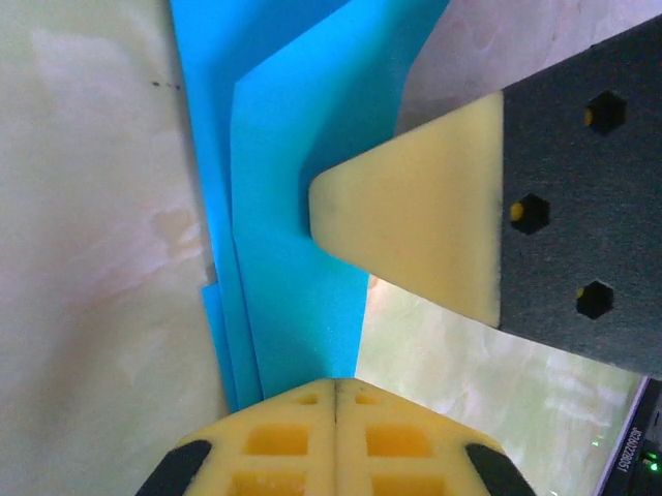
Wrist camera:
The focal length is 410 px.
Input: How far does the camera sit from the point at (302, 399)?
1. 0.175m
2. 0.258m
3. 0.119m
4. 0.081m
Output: 4
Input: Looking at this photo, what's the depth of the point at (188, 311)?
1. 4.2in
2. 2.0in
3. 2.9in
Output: 3
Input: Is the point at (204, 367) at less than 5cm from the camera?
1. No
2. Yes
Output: 1
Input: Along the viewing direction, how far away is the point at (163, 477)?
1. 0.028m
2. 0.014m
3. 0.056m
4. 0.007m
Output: 3
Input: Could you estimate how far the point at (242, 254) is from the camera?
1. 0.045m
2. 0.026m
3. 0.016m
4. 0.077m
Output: 4
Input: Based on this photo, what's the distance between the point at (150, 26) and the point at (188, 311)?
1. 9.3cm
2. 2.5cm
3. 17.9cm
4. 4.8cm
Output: 4
